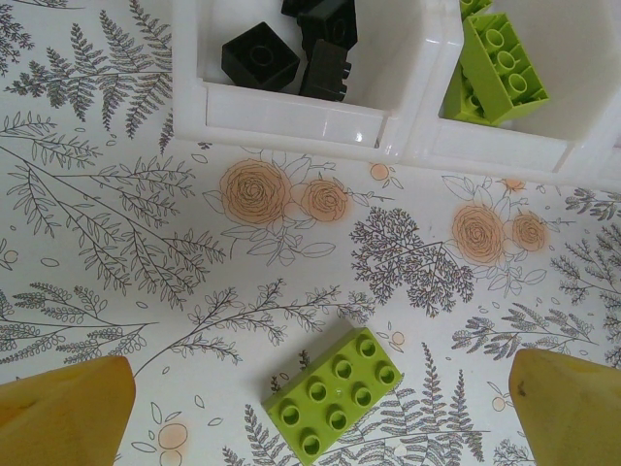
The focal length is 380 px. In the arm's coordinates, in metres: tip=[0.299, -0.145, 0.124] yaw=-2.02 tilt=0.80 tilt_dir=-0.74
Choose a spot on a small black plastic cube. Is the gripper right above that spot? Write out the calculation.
Small black plastic cube: pixel (257, 60)
Where the gripper would land: (259, 362)
Offset right in the picture ≈ -0.012 m
Offset up in the picture ≈ 0.160 m
Picture right, in the arm's axes = (cos(yaw), sin(yaw)) = (cos(-2.02), sin(-2.02)) = (-0.434, -0.901)
Picture up, in the arm's axes = (-sin(yaw), cos(yaw)) = (0.901, -0.434)
Move = offset right × picture right + offset up × picture up = -0.012 × (-0.434, -0.901) + 0.160 × (0.901, -0.434) = (0.149, -0.059) m
Goal = tip + move = (0.299, -0.145) + (0.149, -0.059) = (0.448, -0.204) m
Distance to move = √(0.149² + (-0.059)²) = 0.160 m
Lined up (within 0.02 m)? 0.160 ≥ 0.02, so no
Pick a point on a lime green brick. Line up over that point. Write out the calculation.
Lime green brick: pixel (499, 70)
Where the gripper would land: (259, 362)
Offset right in the picture ≈ 0.130 m
Offset up in the picture ≈ 0.165 m
Picture right, in the arm's axes = (cos(yaw), sin(yaw)) = (cos(-2.02), sin(-2.02)) = (-0.434, -0.901)
Picture up, in the arm's axes = (-sin(yaw), cos(yaw)) = (0.901, -0.434)
Move = offset right × picture right + offset up × picture up = 0.130 × (-0.434, -0.901) + 0.165 × (0.901, -0.434) = (0.092, -0.189) m
Goal = tip + move = (0.299, -0.145) + (0.092, -0.189) = (0.391, -0.334) m
Distance to move = √(0.092² + (-0.189)²) = 0.210 m
Lined up before the move (within 0.02 m)? 0.210 ≥ 0.02, so no
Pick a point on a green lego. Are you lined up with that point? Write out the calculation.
Green lego: pixel (326, 398)
Where the gripper would land: (259, 362)
Offset right in the picture ≈ 0.029 m
Offset up in the picture ≈ -0.016 m
Picture right, in the arm's axes = (cos(yaw), sin(yaw)) = (cos(-2.02), sin(-2.02)) = (-0.434, -0.901)
Picture up, in the arm's axes = (-sin(yaw), cos(yaw)) = (0.901, -0.434)
Move = offset right × picture right + offset up × picture up = 0.029 × (-0.434, -0.901) + (-0.016) × (0.901, -0.434) = (-0.027, -0.019) m
Goal = tip + move = (0.299, -0.145) + (-0.027, -0.019) = (0.272, -0.164) m
Distance to move = √((-0.027)² + (-0.019)²) = 0.033 m
Lined up (within 0.02 m)? 0.033 ≥ 0.02, so no
